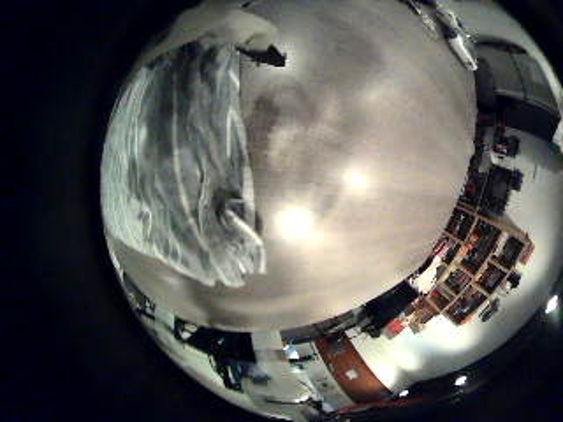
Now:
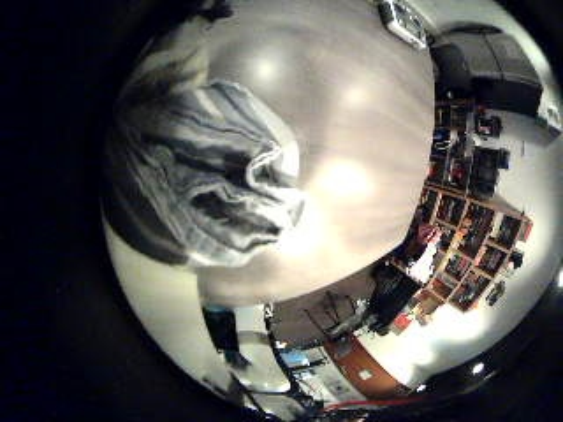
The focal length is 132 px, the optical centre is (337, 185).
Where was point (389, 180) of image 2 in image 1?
[431, 214]
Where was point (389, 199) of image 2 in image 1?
[426, 232]
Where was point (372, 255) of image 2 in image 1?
[396, 281]
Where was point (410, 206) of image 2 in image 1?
[439, 232]
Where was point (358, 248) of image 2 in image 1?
[387, 278]
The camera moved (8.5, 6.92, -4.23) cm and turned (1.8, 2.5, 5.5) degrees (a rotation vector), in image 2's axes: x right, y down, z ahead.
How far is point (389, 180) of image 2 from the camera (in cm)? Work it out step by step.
Match in image 1: (431, 214)
Lens distortion: too large to triangulate
Depth: about 31.2 cm
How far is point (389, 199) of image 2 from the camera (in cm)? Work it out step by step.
Match in image 1: (426, 232)
Lens distortion: too large to triangulate
Depth: about 33.1 cm
